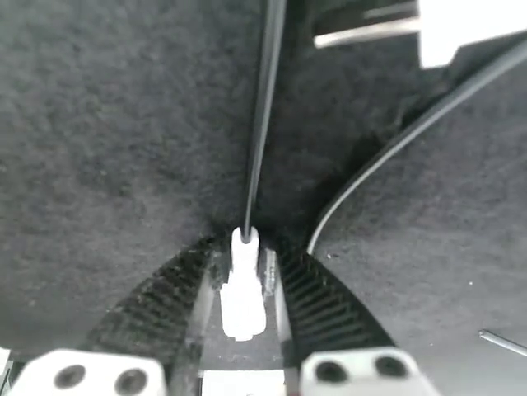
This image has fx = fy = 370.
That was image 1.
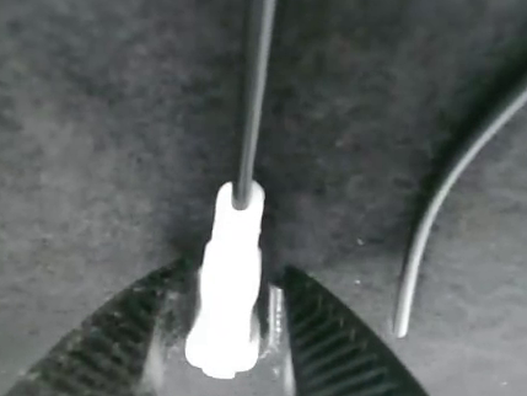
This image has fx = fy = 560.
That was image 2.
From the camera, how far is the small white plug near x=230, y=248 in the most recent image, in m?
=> Its depth is about 0.103 meters.
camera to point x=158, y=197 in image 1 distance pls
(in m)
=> I'd estimate 0.100 meters.
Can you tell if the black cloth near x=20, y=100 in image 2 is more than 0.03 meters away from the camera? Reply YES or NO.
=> YES
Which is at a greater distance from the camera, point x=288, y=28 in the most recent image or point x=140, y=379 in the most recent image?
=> The farther one is point x=140, y=379 in the most recent image.
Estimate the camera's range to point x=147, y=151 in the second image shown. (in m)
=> It's roughly 0.088 meters from the lens.
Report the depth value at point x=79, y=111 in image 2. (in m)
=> It's about 0.080 meters away.
